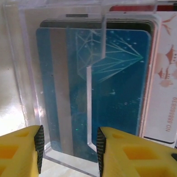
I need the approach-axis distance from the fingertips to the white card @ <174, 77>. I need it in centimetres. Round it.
2 centimetres
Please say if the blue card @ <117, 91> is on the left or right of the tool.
Right
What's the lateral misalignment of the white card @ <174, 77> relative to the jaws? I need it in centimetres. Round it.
Right by 6 centimetres
